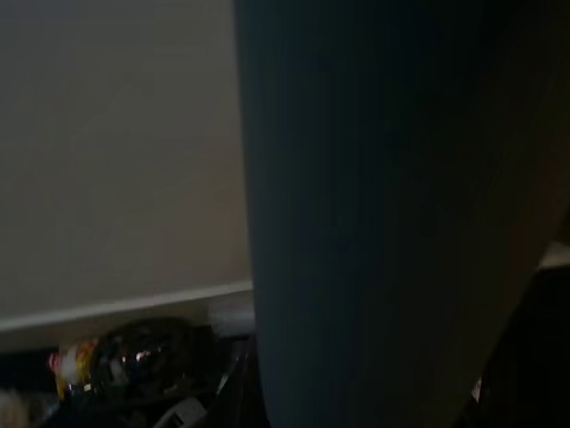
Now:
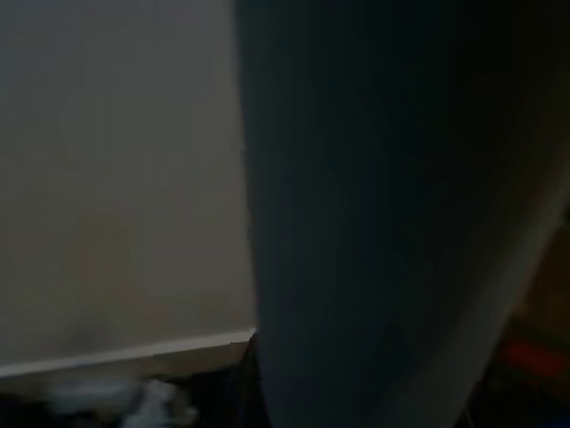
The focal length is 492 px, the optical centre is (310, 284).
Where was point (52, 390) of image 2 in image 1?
[214, 314]
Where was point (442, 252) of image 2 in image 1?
on the gripper
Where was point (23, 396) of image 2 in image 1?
[191, 319]
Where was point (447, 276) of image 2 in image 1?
on the gripper
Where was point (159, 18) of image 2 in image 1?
out of view
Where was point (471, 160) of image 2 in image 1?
on the gripper
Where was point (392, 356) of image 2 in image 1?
on the gripper
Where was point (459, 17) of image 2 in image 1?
on the gripper
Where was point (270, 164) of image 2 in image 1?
on the gripper
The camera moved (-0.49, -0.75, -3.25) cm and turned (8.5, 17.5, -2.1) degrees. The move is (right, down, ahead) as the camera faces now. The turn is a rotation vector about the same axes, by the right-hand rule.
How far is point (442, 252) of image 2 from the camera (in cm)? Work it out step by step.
In image 1: it moves with the camera, so can't triangulate
Depth ≈ 4.9 cm
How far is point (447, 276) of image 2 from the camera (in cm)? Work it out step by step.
In image 1: it moves with the camera, so can't triangulate
Depth ≈ 5.1 cm
